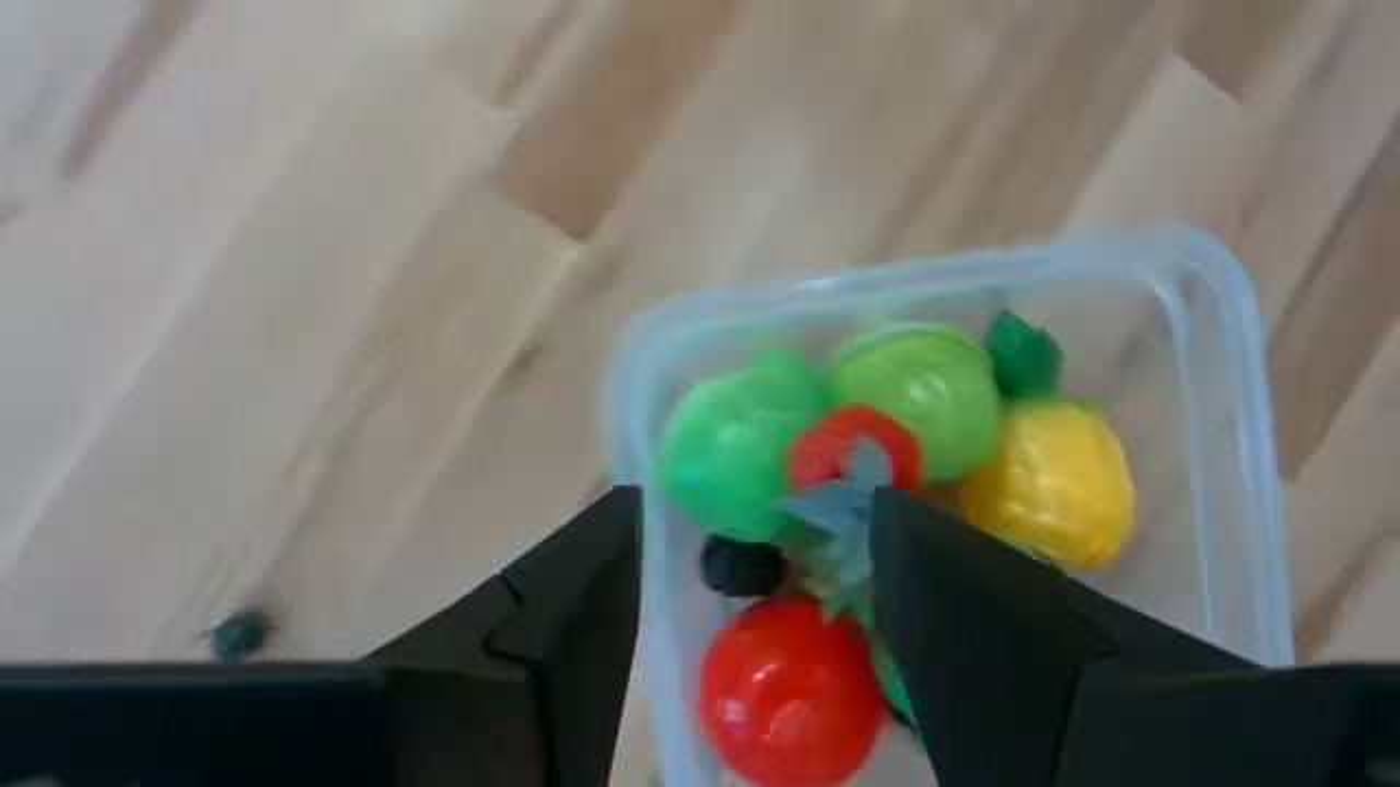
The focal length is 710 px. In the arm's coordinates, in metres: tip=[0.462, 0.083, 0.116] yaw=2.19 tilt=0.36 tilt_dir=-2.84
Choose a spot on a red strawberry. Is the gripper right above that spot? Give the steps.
Red strawberry: pixel (823, 447)
Going straight down, the gripper lands at: (710, 469)
Error right in the picture ≈ 0.026 m
Error up in the picture ≈ 0.007 m
Picture right, in the arm's axes = (cos(yaw), sin(yaw)) = (cos(2.19), sin(2.19)) = (-0.580, 0.814)
Picture up, in the arm's axes = (-sin(yaw), cos(yaw)) = (-0.814, -0.580)
Move = error right × picture right + error up × picture up = 0.026 × (-0.580, 0.814) + 0.007 × (-0.814, -0.580) = (-0.021, 0.017) m
Goal = tip + move = (0.462, 0.083) + (-0.021, 0.017) = (0.441, 0.100) m
Distance to move = √((-0.021)² + 0.017²) = 0.027 m
Lined up (within 0.02 m)? 0.027 ≥ 0.02, so no
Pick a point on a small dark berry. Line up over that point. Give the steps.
Small dark berry: pixel (740, 567)
Going straight down, the gripper lands at: (710, 469)
Error right in the picture ≈ 0.012 m
Error up in the picture ≈ -0.033 m
Picture right, in the arm's axes = (cos(yaw), sin(yaw)) = (cos(2.19), sin(2.19)) = (-0.580, 0.814)
Picture up, in the arm's axes = (-sin(yaw), cos(yaw)) = (-0.814, -0.580)
Move = error right × picture right + error up × picture up = 0.012 × (-0.580, 0.814) + (-0.033) × (-0.814, -0.580) = (0.020, 0.029) m
Goal = tip + move = (0.462, 0.083) + (0.020, 0.029) = (0.482, 0.112) m
Distance to move = √(0.020² + 0.029²) = 0.035 m
Already lined up (within 0.02 m)? 0.035 ≥ 0.02, so no
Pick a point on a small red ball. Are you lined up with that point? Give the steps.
Small red ball: pixel (790, 685)
Going straight down, the gripper lands at: (710, 469)
Error right in the picture ≈ 0.023 m
Error up in the picture ≈ -0.061 m
Picture right, in the arm's axes = (cos(yaw), sin(yaw)) = (cos(2.19), sin(2.19)) = (-0.580, 0.814)
Picture up, in the arm's axes = (-sin(yaw), cos(yaw)) = (-0.814, -0.580)
Move = error right × picture right + error up × picture up = 0.023 × (-0.580, 0.814) + (-0.061) × (-0.814, -0.580) = (0.036, 0.054) m
Goal = tip + move = (0.462, 0.083) + (0.036, 0.054) = (0.498, 0.137) m
Distance to move = √(0.036² + 0.054²) = 0.065 m
Lined up (within 0.02 m)? 0.065 ≥ 0.02, so no
